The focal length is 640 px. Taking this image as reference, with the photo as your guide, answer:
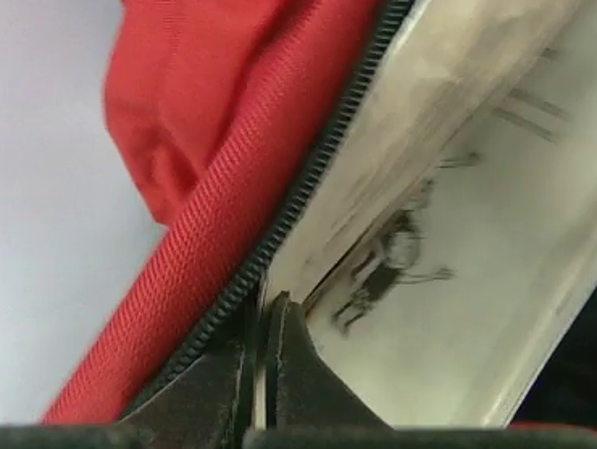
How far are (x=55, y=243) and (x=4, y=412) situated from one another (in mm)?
174

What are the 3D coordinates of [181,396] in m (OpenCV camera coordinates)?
(-0.017, 0.025, 0.090)

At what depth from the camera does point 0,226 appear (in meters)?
0.503

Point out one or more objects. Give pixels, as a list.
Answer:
- book [534,167]

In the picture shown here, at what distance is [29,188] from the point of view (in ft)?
1.652

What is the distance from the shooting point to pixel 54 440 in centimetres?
3.4

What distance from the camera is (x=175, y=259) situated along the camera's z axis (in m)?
0.117

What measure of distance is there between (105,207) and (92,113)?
0.086 m

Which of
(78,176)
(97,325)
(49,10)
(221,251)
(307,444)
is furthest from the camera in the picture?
(97,325)

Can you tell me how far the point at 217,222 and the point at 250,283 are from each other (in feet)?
0.046

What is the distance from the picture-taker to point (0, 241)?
1.664ft

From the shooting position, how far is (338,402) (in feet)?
0.286

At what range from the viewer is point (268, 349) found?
113 mm

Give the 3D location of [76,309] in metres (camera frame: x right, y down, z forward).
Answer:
(-0.203, 0.078, 0.577)

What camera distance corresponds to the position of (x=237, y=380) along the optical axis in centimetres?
9.6

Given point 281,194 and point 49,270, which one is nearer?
point 281,194

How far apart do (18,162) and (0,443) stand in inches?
19.76

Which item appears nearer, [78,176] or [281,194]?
[281,194]
